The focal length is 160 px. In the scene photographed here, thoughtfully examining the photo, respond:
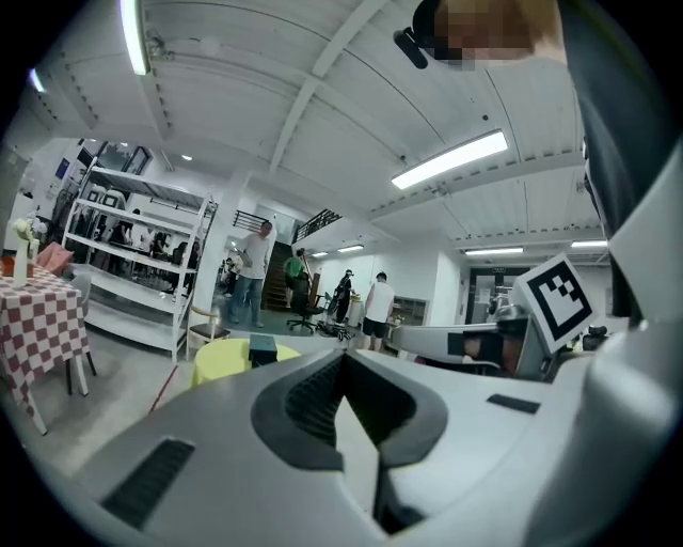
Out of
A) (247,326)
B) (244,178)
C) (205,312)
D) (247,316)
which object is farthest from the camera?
(247,316)

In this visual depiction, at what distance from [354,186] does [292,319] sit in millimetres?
2788

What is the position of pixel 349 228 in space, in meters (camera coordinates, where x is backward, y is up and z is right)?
(-3.945, 1.119, 0.176)

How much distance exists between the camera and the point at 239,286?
7.262 feet

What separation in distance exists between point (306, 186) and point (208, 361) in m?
2.551

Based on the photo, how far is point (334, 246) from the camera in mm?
5203

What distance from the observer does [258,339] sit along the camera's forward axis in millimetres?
850

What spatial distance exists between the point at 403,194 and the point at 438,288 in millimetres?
1875

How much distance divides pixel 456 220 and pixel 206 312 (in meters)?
3.821

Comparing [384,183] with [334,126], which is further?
[384,183]

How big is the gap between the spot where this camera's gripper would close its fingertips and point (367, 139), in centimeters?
201.1

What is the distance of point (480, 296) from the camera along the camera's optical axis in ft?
12.611

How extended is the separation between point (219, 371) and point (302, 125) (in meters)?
2.182

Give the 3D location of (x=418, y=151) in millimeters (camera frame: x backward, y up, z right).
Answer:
(-1411, 1325, 832)

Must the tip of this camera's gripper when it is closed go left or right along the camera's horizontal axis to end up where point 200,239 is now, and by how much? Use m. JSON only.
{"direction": "left", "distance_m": 1.701}

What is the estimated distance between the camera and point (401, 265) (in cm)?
352.0

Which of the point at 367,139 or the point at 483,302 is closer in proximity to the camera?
the point at 367,139

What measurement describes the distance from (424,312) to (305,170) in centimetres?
314.1

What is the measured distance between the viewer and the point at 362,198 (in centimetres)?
260.0

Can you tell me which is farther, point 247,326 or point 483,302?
point 483,302

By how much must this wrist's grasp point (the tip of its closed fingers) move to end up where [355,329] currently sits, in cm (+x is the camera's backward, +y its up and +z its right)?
(-322.7, -117.2, 28.0)

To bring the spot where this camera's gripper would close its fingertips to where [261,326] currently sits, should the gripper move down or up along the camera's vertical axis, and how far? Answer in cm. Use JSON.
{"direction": "down", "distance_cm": 82.2}

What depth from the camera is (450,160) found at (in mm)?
1059

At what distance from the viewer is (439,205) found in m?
2.251

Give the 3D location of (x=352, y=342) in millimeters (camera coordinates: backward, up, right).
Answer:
(-2877, -1313, 192)

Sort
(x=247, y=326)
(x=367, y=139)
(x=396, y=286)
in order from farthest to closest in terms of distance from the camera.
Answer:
(x=396, y=286) > (x=247, y=326) > (x=367, y=139)

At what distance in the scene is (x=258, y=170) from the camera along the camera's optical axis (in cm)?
194.8
